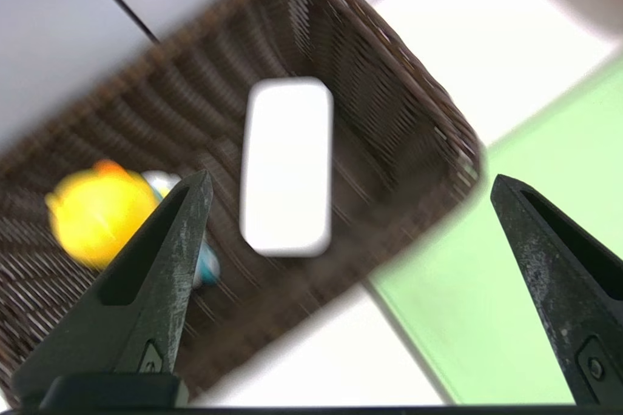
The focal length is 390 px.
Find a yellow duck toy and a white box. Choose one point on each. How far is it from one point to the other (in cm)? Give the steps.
Yellow duck toy: pixel (97, 212), depth ≈ 20.3 cm
White box: pixel (286, 166), depth ≈ 28.0 cm
Difference across the image ≈ 9.7 cm
Depth difference = 28.0 − 20.3 = 7.7 cm
Straight-line distance = √(difference across the image² + depth difference²) = √(9.7² + 7.7²) = 12.4 cm
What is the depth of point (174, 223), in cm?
9.6
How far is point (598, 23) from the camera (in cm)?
31.9
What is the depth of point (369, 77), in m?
0.254
